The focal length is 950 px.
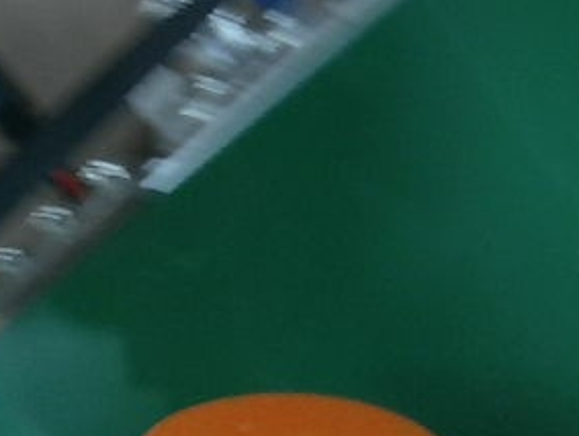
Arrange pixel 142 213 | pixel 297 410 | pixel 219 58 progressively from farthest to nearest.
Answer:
pixel 219 58 > pixel 142 213 > pixel 297 410

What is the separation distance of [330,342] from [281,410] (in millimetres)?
66

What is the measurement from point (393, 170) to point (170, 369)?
0.066m

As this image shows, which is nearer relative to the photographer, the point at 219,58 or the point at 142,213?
the point at 142,213

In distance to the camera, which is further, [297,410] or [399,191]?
[399,191]

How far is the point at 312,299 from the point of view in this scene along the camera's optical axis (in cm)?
21.3

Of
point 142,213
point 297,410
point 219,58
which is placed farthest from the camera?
point 219,58

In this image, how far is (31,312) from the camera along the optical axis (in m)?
0.201

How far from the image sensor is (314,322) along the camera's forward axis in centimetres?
21.4

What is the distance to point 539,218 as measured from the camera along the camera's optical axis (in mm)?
218

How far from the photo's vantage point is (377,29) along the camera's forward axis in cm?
20.1

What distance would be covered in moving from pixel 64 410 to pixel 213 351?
3.6cm

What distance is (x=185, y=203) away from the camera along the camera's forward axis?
20.2 centimetres

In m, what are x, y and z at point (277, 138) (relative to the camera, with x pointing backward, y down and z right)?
(-0.202, -0.017, -0.003)

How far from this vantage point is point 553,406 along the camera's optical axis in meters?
0.230

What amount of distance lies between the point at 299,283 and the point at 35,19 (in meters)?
0.107

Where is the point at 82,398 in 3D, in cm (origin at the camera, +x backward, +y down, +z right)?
(-20.8, 4.0, -4.6)

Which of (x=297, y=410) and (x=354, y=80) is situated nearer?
(x=297, y=410)

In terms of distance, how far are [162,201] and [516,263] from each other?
0.081 meters

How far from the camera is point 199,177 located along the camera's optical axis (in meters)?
0.201

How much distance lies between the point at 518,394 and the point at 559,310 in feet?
0.072

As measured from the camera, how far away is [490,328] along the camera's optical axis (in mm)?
222

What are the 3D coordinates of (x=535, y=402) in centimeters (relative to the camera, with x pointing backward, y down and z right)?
(-22.9, 4.4, 5.8)
